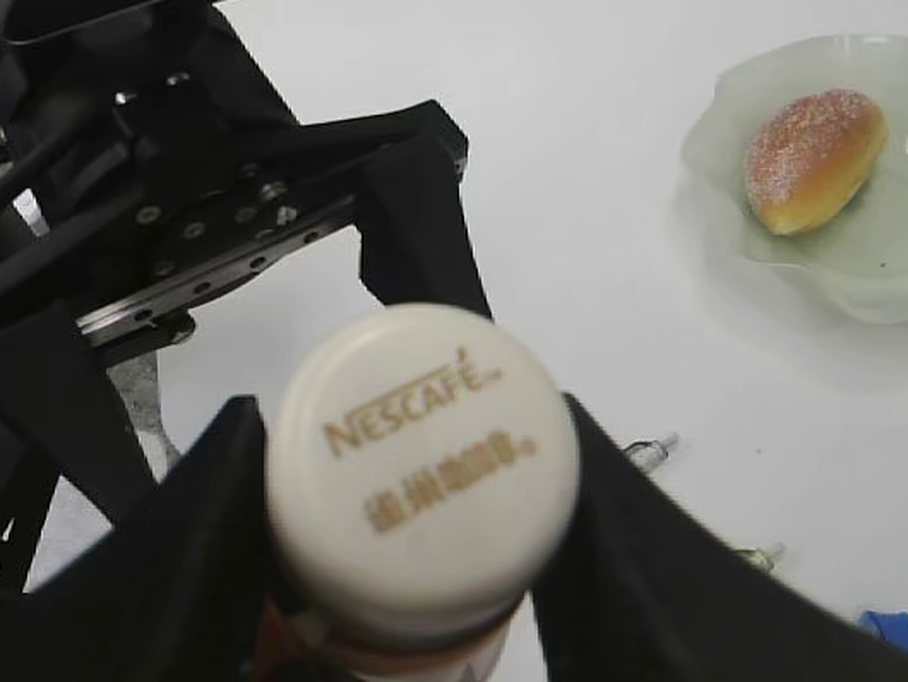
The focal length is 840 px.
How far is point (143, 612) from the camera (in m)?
0.068
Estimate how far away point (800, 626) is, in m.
0.066
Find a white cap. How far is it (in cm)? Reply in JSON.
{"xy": [422, 449], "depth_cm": 8.5}
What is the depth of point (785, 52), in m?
0.578
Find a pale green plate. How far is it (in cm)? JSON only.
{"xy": [879, 288], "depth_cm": 51.6}
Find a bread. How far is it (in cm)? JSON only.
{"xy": [814, 161], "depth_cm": 53.0}
